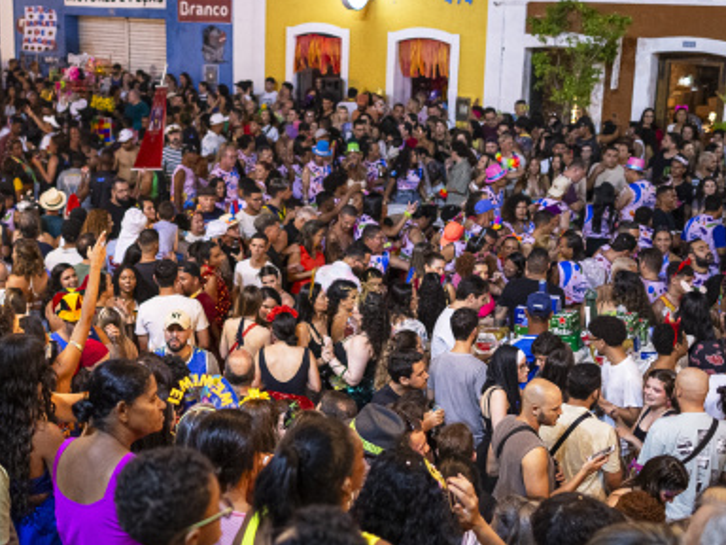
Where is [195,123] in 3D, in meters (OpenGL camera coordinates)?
(-2.37, 2.11, -13.74)

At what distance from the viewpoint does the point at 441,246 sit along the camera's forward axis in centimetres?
809

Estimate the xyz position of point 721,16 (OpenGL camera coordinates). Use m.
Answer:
(4.78, 3.50, -14.26)

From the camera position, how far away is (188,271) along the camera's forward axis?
602 centimetres

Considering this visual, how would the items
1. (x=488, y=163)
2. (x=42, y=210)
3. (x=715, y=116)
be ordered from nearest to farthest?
(x=42, y=210), (x=488, y=163), (x=715, y=116)

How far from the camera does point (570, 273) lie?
743 centimetres

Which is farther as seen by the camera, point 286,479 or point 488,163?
point 488,163

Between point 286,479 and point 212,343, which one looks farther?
point 212,343

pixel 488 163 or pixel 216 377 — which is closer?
pixel 216 377

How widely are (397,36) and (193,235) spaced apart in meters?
9.80

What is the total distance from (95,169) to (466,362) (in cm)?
627

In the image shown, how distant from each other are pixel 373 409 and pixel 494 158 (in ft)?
25.7

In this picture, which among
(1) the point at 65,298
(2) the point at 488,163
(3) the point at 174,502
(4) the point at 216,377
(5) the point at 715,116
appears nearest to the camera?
(3) the point at 174,502

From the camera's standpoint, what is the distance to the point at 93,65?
779 inches

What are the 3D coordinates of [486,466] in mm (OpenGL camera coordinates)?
(589, -953, -5080)

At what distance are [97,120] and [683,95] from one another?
8742 mm

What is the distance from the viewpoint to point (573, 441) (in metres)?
4.78

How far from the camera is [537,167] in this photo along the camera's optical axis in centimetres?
1108

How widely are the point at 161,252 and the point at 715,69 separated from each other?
10.1m

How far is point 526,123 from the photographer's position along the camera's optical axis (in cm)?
1354

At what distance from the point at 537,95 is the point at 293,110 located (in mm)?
3860

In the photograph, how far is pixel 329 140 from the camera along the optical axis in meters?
12.4

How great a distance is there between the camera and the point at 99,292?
244 inches
